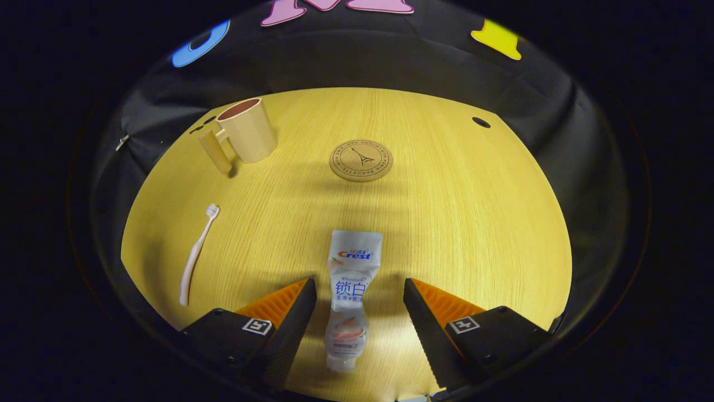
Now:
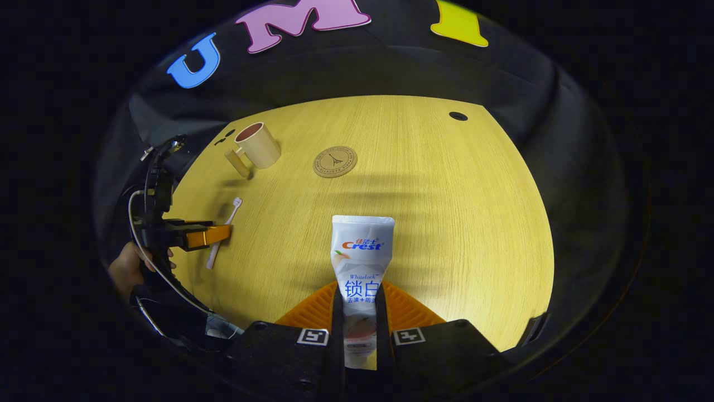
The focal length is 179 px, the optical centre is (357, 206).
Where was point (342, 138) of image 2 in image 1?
[362, 131]
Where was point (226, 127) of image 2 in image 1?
[206, 114]
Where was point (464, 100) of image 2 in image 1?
[479, 106]
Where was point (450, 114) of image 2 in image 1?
[473, 119]
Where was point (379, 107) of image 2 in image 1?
[397, 102]
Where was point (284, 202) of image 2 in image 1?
[288, 215]
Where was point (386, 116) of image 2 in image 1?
[410, 113]
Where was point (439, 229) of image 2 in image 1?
[497, 252]
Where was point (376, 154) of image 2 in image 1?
[412, 155]
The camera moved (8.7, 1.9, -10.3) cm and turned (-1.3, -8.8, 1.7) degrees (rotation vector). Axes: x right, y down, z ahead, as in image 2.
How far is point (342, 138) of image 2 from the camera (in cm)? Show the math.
In image 1: (362, 131)
Lens distortion: too large to triangulate
Estimated depth ~ 39.6 cm
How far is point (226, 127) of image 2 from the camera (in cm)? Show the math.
In image 1: (206, 114)
Lens distortion: too large to triangulate
Estimated depth ~ 60.3 cm
